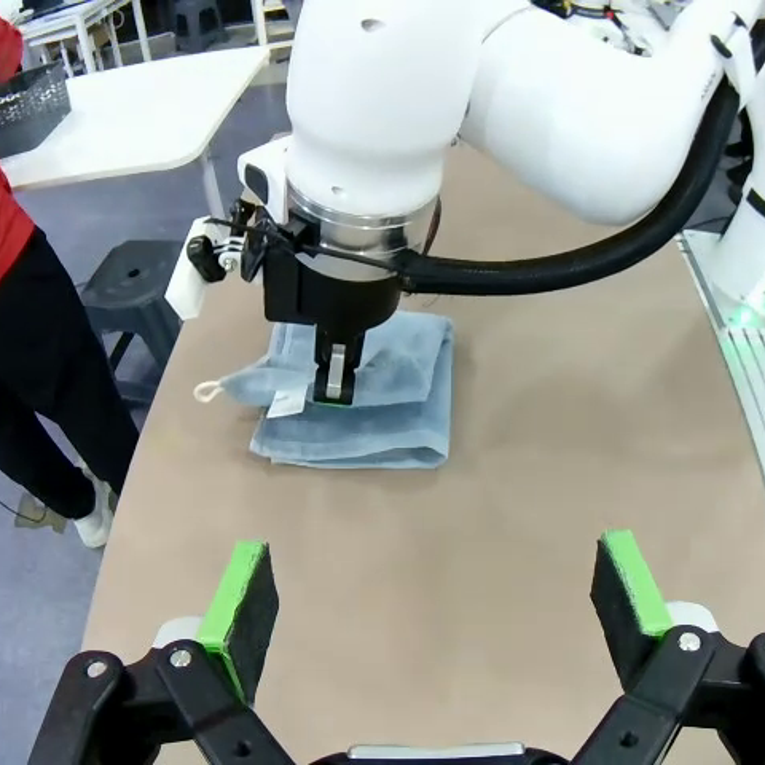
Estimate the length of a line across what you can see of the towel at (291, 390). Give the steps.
Actual span ≈ 24.8 cm
Opposite edges: (196, 390), (450, 390)
Span in pixels = 450 − 196 = 254 px
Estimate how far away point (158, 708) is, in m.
0.088
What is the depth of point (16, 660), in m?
1.103
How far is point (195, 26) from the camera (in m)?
3.196
